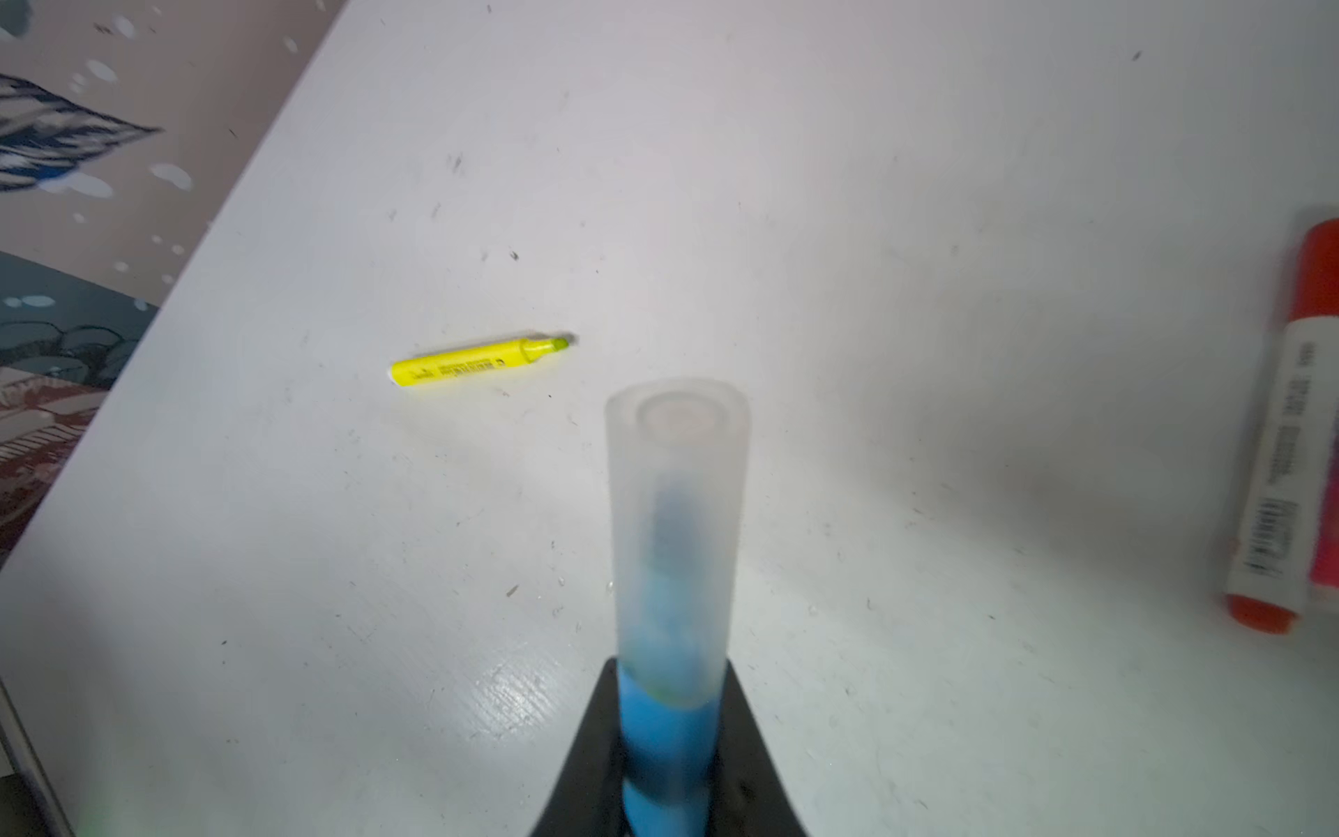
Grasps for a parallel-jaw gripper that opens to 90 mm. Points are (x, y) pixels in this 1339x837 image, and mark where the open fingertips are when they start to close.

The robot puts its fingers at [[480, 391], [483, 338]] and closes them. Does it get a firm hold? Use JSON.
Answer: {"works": true}

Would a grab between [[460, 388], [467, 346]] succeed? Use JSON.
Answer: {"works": true}

